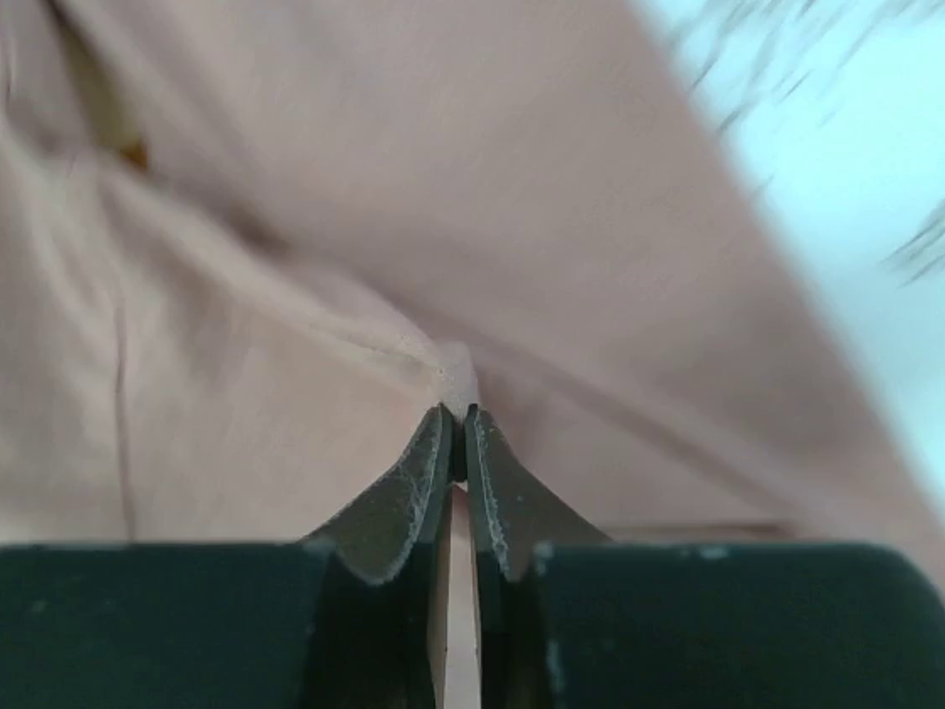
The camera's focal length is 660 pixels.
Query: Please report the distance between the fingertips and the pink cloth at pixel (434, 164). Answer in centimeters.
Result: about 7.8cm
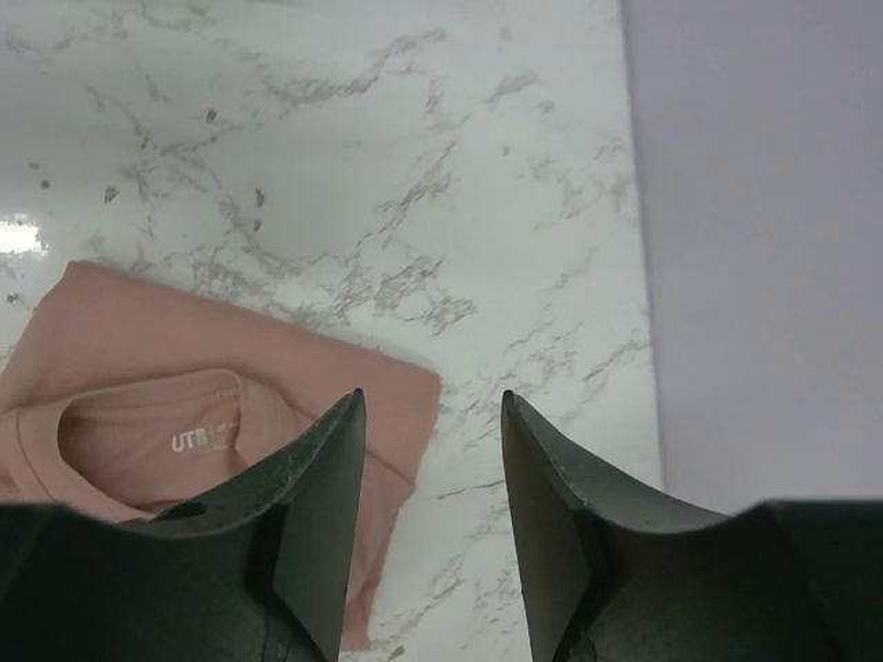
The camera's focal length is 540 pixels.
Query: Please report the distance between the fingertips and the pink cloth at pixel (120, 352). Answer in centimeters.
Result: about 23.8cm
